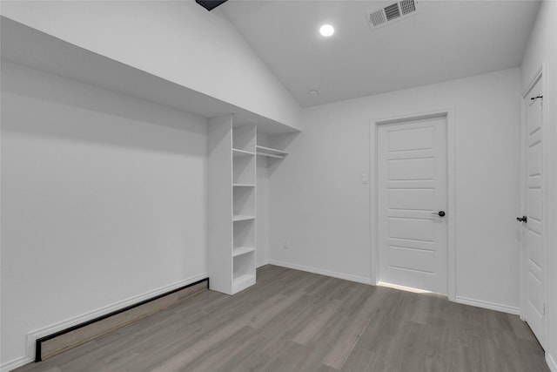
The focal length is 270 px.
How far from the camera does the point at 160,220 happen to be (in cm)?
281

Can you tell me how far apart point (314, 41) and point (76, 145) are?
96.4 inches

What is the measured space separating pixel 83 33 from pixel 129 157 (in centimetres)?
114

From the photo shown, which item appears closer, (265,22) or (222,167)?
(265,22)

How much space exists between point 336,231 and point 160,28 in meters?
3.03

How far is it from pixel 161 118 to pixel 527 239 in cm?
373

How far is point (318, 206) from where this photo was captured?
387 centimetres

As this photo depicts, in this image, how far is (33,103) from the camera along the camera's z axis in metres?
1.96

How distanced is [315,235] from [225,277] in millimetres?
1433

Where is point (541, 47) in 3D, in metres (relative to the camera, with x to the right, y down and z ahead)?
(1.98, -1.04, 2.00)

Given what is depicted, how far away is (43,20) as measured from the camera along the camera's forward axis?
1.49m

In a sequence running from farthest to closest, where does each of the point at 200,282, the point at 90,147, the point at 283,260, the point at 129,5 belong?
the point at 283,260 → the point at 200,282 → the point at 90,147 → the point at 129,5

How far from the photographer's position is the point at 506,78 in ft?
8.79

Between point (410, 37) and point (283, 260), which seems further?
point (283, 260)

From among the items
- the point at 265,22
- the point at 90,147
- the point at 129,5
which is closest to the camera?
the point at 129,5

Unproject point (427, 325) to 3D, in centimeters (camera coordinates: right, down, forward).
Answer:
(136, 127, 242)

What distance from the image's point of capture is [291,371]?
1823 millimetres

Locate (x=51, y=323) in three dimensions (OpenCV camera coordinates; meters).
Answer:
(-1.74, 1.05, 2.04)

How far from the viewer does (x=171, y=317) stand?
2.57 meters

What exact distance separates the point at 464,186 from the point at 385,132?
1.09 m

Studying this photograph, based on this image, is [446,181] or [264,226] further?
[264,226]

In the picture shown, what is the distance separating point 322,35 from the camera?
2717mm

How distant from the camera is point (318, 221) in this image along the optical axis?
388 cm
